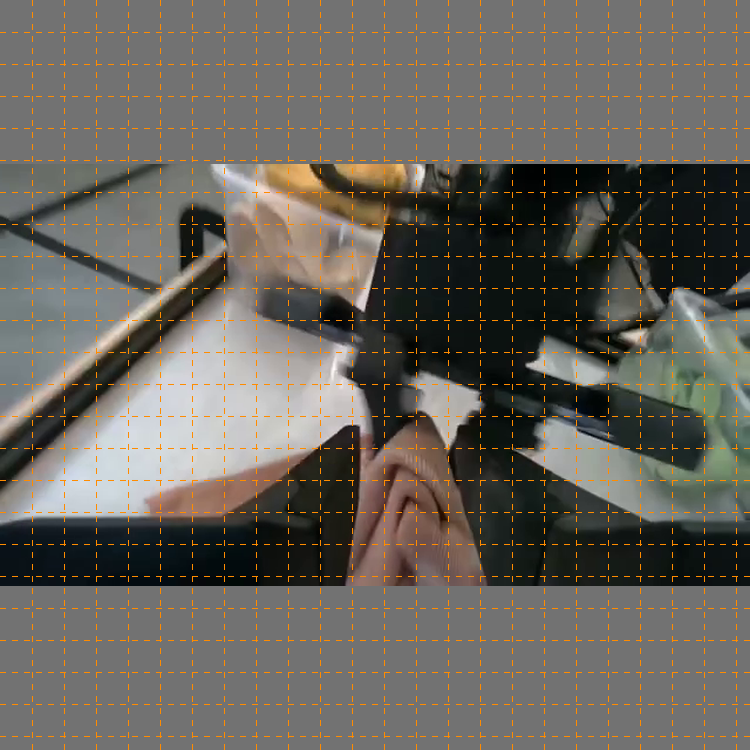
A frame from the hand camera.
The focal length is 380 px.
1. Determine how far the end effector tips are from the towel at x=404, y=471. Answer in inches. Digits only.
1.8
